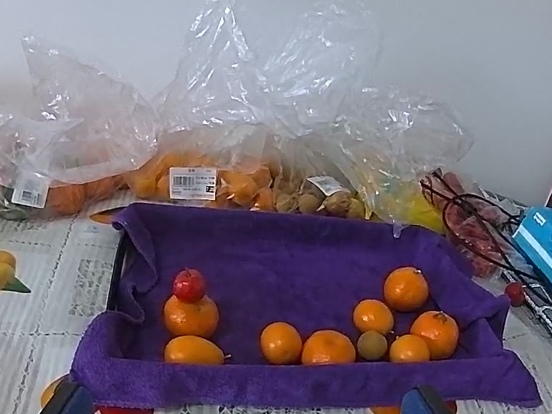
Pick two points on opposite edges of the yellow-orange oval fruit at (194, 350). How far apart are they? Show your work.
True size ≈ 4.1 cm
Endpoints: (163, 350), (221, 350)
Size in pixels = 221 - 163 = 58 px
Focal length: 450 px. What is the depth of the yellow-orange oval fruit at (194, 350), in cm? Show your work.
Distance = focal length * true size / size in pixels = 450 * 4.1 / 58 = 31.8 cm
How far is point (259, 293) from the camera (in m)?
0.41
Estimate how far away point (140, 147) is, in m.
0.39
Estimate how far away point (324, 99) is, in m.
0.38
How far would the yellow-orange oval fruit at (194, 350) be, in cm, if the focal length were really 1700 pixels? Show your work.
Distance = focal length * true size / size in pixels = 1700 * 4.1 / 58 = 120.2 cm
